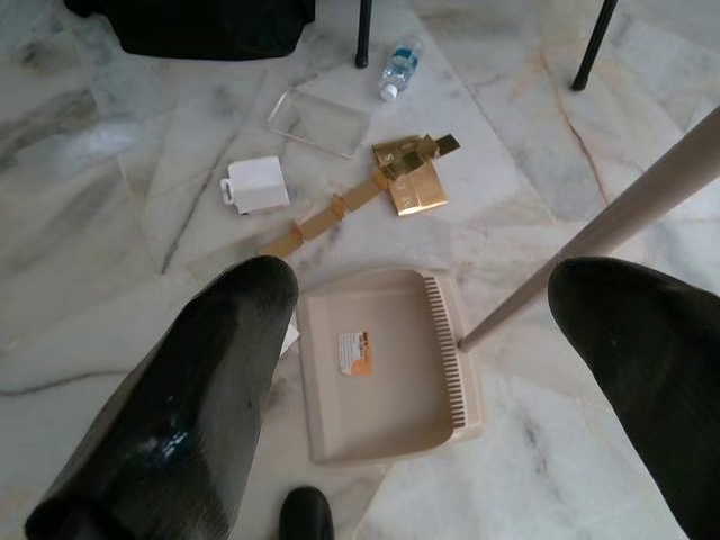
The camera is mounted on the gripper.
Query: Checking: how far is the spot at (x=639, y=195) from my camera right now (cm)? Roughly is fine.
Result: The spot at (x=639, y=195) sits about 23 centimetres away.
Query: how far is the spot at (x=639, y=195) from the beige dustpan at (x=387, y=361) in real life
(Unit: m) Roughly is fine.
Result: About 0.47 metres apart.
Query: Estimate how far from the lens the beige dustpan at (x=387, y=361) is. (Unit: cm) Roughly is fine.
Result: Around 65 centimetres.
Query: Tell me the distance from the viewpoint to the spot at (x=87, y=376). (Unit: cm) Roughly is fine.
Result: About 65 centimetres from the camera.
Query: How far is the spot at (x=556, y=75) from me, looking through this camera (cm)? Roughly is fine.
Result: It's 86 centimetres away.
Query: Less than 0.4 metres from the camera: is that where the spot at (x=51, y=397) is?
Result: no
